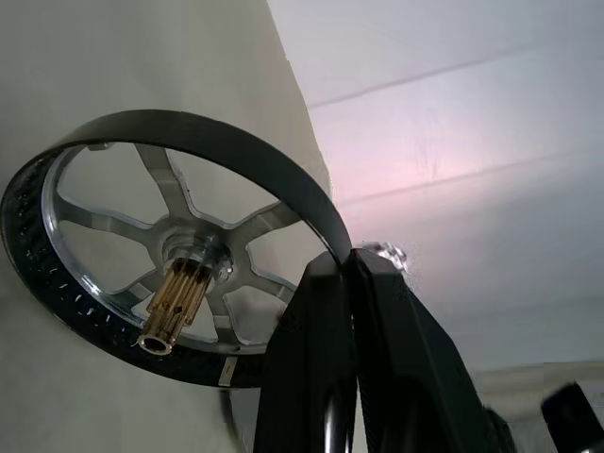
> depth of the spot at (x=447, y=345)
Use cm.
6.4 cm
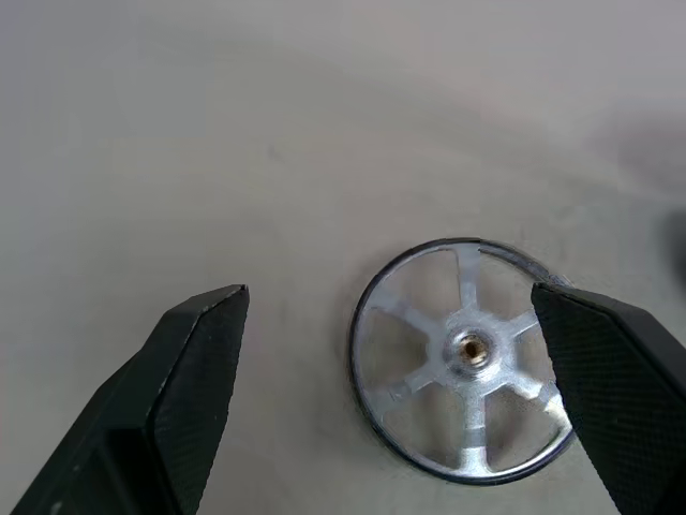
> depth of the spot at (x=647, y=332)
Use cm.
6.7 cm
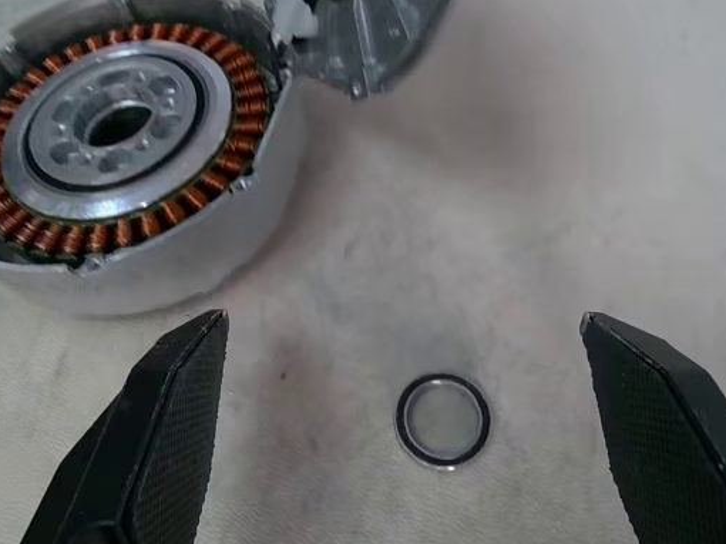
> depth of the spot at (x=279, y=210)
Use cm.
13.5 cm
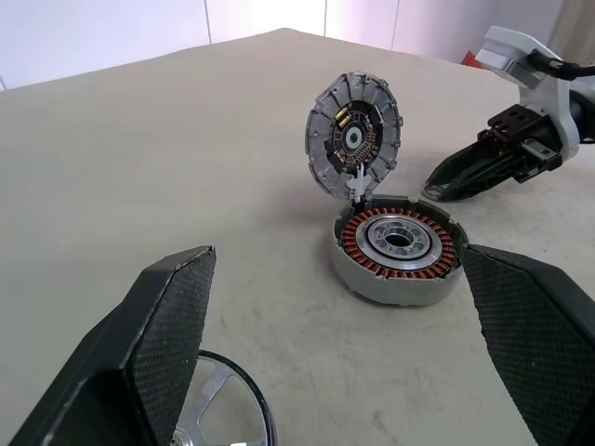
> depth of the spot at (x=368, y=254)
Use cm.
23.4 cm
